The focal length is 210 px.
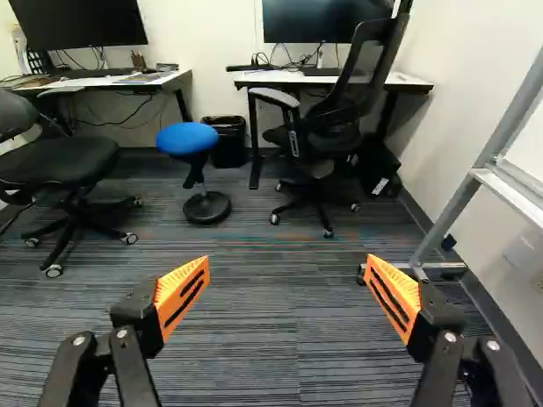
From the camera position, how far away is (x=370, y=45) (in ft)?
2.587

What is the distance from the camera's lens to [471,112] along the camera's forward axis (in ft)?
3.388

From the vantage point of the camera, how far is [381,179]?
1.562m

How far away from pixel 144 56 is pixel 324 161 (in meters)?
1.675

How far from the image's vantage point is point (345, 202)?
1626mm

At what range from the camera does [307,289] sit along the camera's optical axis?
1056mm

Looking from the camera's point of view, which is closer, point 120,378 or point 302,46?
point 120,378

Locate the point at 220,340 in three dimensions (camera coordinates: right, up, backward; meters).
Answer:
(-0.219, -0.596, -0.882)

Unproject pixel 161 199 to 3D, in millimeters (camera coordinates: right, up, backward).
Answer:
(-871, 30, -1696)

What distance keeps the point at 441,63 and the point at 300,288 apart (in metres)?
1.581

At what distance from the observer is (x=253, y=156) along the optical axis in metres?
1.960

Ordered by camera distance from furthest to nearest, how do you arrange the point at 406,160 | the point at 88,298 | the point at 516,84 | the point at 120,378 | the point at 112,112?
1. the point at 112,112
2. the point at 406,160
3. the point at 88,298
4. the point at 516,84
5. the point at 120,378

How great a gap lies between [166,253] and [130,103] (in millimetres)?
1517

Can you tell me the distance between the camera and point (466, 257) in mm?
1008

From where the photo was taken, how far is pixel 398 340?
2.774 feet

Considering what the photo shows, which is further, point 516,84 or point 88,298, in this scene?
point 88,298

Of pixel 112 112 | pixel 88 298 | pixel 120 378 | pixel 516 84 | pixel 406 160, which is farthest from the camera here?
pixel 112 112

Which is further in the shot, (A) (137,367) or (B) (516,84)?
(B) (516,84)

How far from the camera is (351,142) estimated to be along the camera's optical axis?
45.52 inches

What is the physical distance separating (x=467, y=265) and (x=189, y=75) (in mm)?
2311

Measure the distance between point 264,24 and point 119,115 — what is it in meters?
1.549

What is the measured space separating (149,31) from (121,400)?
2234 mm

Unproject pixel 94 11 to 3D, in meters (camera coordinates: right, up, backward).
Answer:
(-1.142, 1.240, -1.395)
